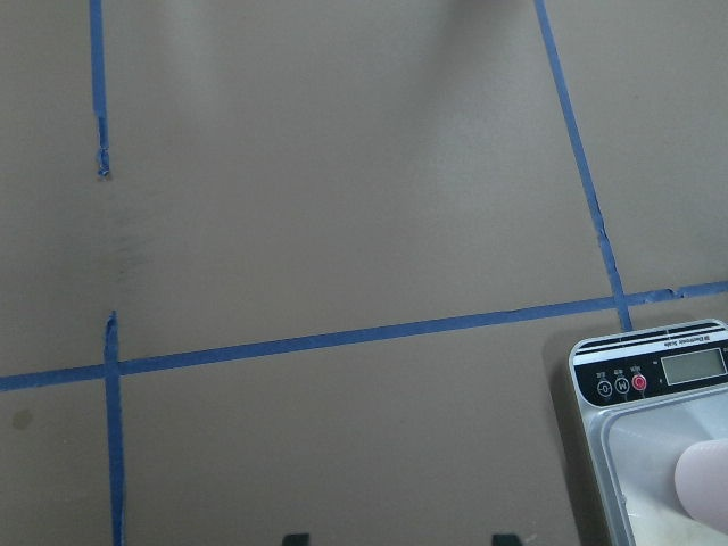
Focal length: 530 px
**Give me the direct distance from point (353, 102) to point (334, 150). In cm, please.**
4.8 centimetres

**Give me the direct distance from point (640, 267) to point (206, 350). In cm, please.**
36.3 centimetres

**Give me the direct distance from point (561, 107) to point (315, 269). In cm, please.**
27.0 centimetres

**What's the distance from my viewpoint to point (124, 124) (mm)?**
421 millimetres

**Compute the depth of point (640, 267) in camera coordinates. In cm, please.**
45.1 centimetres

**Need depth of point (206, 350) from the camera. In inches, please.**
15.3 inches

